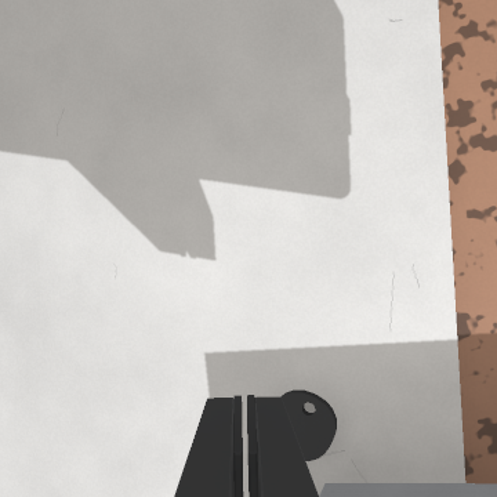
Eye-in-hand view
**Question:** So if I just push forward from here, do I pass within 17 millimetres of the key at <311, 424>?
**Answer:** Nope

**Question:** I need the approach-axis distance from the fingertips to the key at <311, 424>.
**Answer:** 51 millimetres

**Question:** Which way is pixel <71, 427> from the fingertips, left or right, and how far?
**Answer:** 58 millimetres to the left

